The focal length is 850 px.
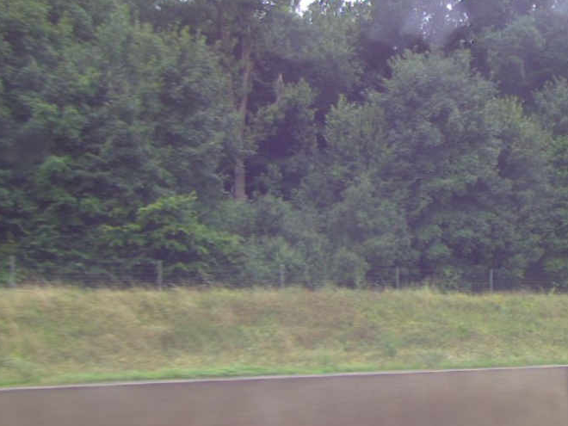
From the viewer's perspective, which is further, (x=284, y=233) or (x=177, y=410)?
(x=284, y=233)

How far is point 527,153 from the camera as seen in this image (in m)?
49.1

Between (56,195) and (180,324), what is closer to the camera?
(180,324)

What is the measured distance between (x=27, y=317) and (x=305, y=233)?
20637mm

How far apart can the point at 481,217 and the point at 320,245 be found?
1008 cm

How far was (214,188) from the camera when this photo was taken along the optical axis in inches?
1622

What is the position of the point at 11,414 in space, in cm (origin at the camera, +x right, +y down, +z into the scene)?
(-153, 110, 483)

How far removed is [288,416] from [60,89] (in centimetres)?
3452

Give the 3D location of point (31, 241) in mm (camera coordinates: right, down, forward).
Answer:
(-10440, 1181, 36098)

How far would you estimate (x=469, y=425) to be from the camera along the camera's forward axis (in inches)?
243

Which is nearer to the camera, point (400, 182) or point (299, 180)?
point (400, 182)

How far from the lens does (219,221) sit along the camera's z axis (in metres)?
41.5

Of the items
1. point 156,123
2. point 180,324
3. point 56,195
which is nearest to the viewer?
point 180,324

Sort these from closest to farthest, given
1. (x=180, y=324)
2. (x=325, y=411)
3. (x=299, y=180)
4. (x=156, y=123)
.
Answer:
(x=325, y=411) → (x=180, y=324) → (x=156, y=123) → (x=299, y=180)

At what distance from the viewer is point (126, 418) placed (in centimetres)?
507

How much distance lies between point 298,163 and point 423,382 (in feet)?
176

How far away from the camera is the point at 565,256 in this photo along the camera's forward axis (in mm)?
49620

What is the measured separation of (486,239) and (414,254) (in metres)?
4.27

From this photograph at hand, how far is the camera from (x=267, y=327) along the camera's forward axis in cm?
2844

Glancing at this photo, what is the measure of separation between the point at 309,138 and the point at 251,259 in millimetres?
20596

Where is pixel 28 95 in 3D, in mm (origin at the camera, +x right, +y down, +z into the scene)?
(-10606, -4681, 36908)

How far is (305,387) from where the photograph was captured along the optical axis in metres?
5.63

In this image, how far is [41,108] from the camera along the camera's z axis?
3744 cm
